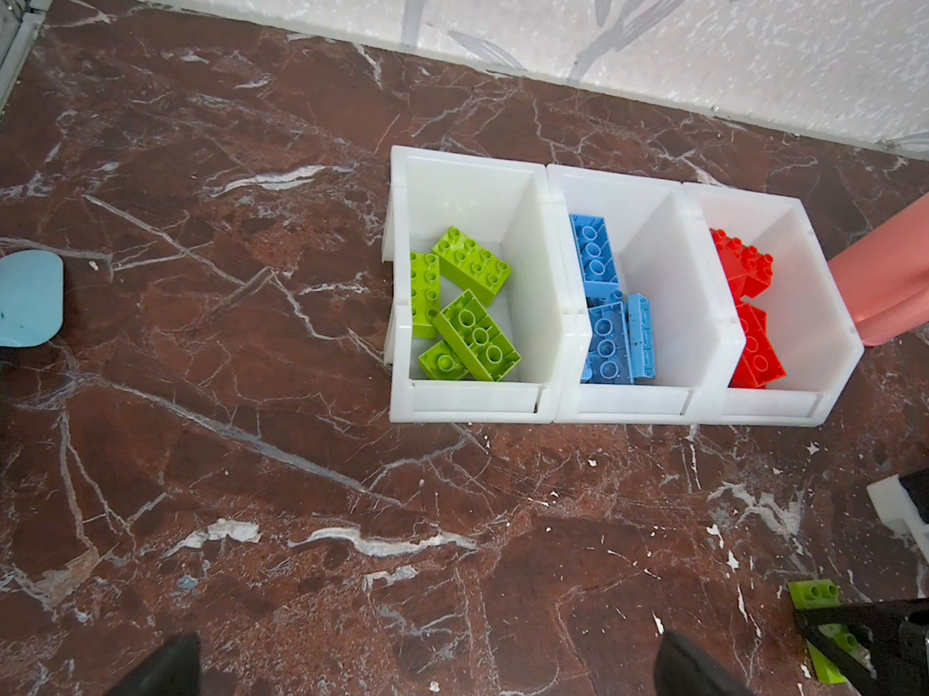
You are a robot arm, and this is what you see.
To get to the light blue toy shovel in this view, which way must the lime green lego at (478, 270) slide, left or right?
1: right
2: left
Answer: 2
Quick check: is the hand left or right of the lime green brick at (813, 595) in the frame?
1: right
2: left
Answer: 2
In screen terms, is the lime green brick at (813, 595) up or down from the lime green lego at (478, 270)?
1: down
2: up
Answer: 1
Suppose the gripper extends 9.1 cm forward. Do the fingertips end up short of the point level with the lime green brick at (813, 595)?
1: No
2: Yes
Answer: 2
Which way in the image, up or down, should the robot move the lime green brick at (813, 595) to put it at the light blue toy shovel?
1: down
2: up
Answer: 2
